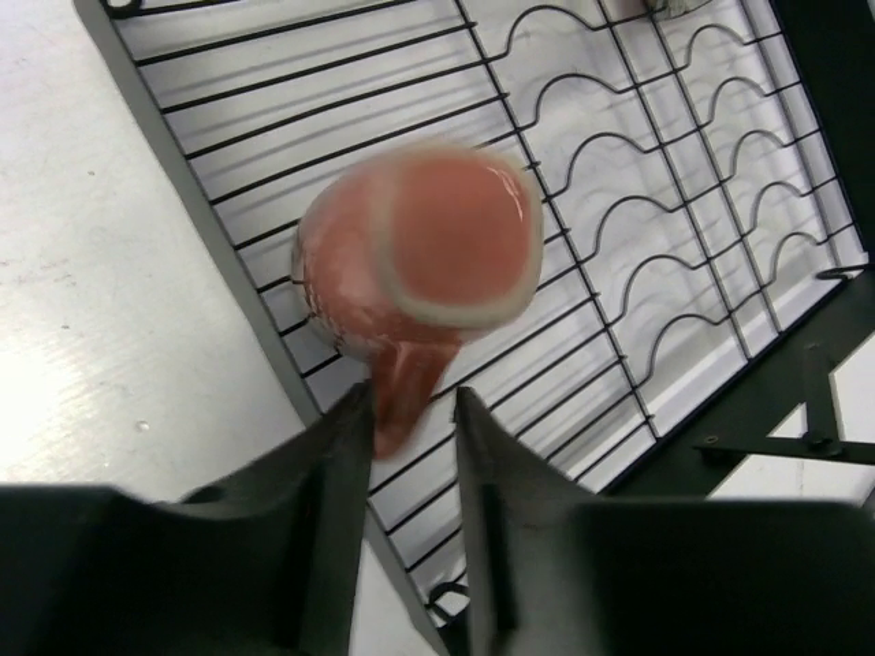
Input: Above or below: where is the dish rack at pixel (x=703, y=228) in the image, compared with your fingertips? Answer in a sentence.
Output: The dish rack at pixel (x=703, y=228) appears above the fingertips in the image.
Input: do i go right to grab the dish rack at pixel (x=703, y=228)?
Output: yes
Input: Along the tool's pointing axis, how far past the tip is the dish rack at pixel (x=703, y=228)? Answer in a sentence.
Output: In the gripper's forward direction, the gap from the tips to the dish rack at pixel (x=703, y=228) measures 162 mm.
